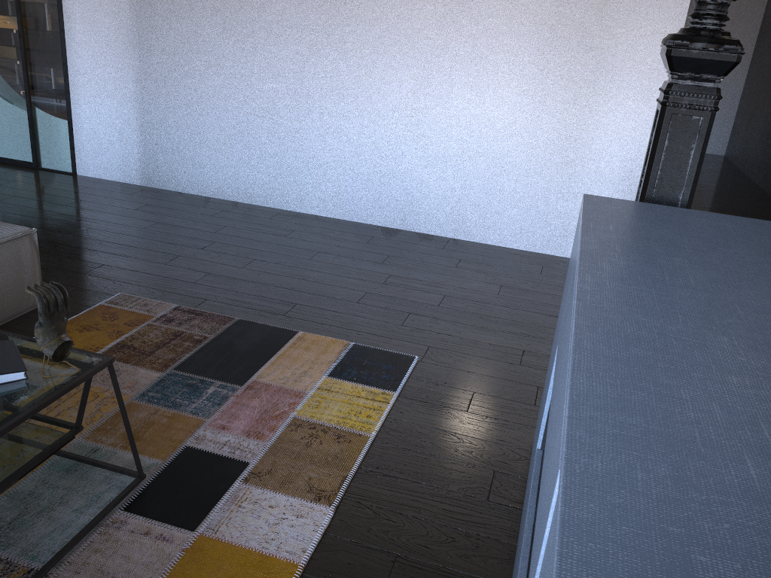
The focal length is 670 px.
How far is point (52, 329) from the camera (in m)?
1.520
